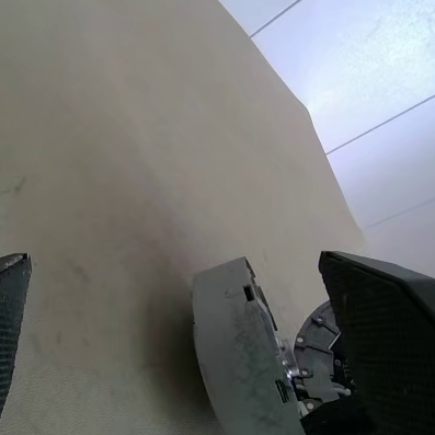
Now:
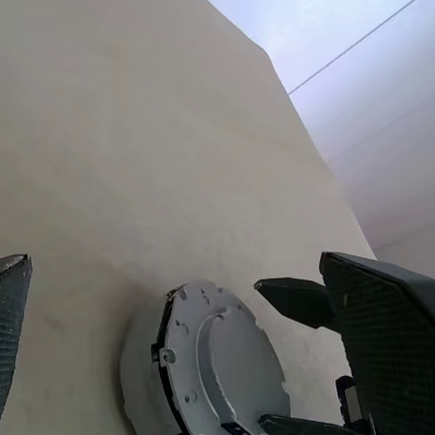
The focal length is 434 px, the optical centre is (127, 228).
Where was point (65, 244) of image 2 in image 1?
[113, 246]
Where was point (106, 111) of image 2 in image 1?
[163, 128]
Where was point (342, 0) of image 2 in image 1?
[389, 71]
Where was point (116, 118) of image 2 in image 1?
[171, 137]
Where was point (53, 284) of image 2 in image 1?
[98, 283]
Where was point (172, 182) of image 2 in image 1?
[216, 209]
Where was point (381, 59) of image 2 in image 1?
[419, 134]
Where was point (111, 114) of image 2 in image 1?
[167, 132]
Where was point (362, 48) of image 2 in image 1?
[401, 120]
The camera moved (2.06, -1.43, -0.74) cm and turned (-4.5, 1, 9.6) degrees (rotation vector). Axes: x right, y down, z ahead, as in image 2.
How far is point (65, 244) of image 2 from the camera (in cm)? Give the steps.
In image 1: (113, 246)
Lens distortion: small
Without the rotation = (113, 246) rotated by (4.5, -1, -9.6) degrees = (106, 215)
Parallax in x = 106 − 65 = 41 px
Pixels from centre = 106 − 127 = -21 px
Depth = (focal length × move right − pixels from centre × move ahead) ÷ parallax = (434 × 2.06 − (-21) × (-0.74)) ÷ 41 = (894.04 − 15.54) ÷ 41 = 878.5 ÷ 41 = 21.4 cm
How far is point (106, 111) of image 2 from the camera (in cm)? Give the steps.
In image 1: (163, 128)
Lens distortion: small
Without the rotation = (163, 128) rotated by (4.5, -1, -9.6) degrees = (136, 88)
Parallax in x = 136 − 106 = 30 px
Pixels from centre = 136 − 127 = 9 px
Depth = (focal length × move right − pixels from centre × move ahead) ÷ parallax = (434 × 2.06 − 9 × (-0.74)) ÷ 30 = (894.04 − (-6.66)) ÷ 30 = 900.7 ÷ 30 = 30.0 cm
